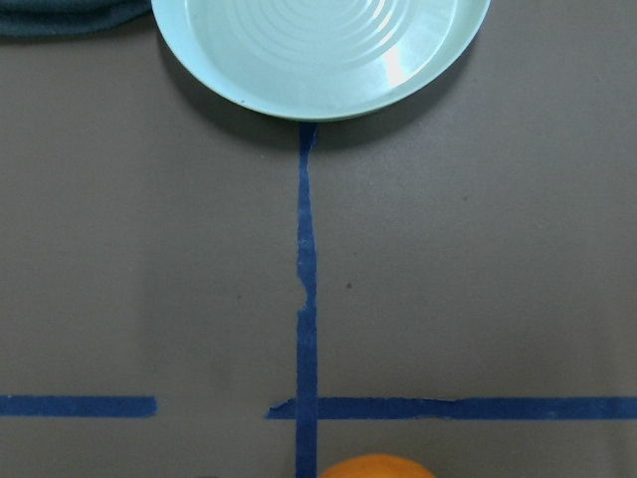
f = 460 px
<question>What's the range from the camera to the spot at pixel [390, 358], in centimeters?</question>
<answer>21.9 cm or so.</answer>
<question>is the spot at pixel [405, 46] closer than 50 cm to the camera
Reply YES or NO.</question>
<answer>YES</answer>
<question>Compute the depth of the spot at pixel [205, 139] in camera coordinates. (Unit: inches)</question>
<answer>Approximately 9.8 in.</answer>
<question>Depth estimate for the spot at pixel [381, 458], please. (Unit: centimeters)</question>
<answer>18.9 cm from the camera.</answer>
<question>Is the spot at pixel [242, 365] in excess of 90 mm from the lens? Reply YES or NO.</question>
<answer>YES</answer>
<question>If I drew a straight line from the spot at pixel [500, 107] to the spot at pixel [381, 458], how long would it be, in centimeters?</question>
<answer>They're about 18.4 cm apart.</answer>
